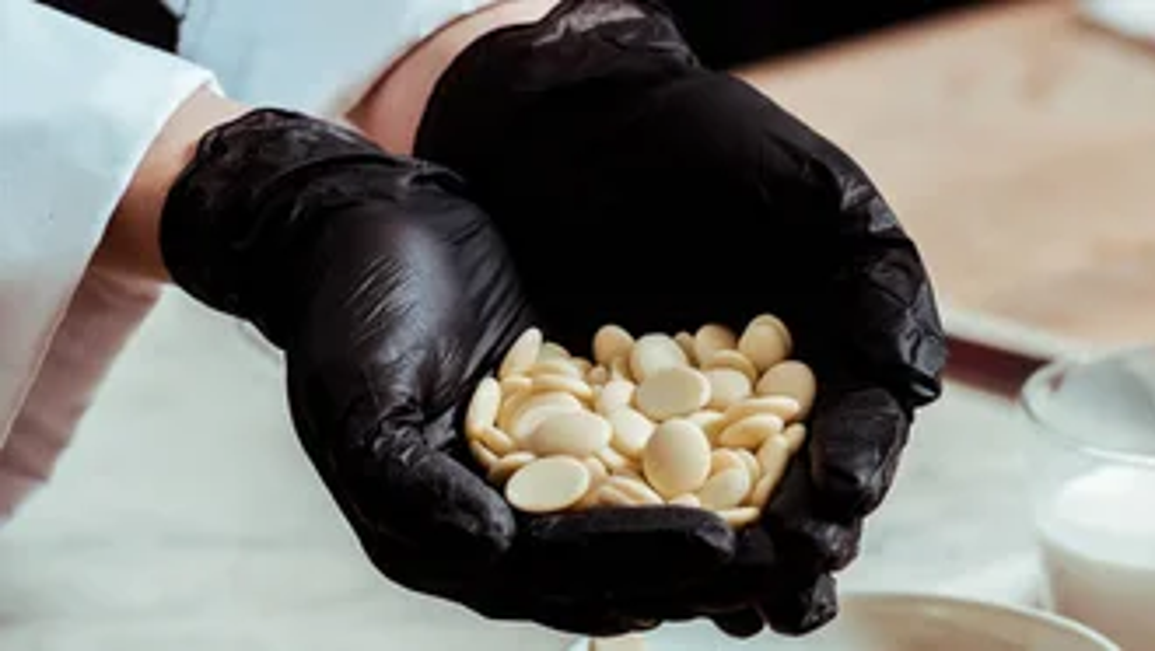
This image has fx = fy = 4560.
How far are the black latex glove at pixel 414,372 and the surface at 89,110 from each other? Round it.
about 0.2 metres
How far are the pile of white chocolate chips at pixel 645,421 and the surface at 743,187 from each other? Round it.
about 0.1 metres
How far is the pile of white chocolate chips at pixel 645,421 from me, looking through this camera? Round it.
about 1.3 metres
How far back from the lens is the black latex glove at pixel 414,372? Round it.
about 1.3 metres
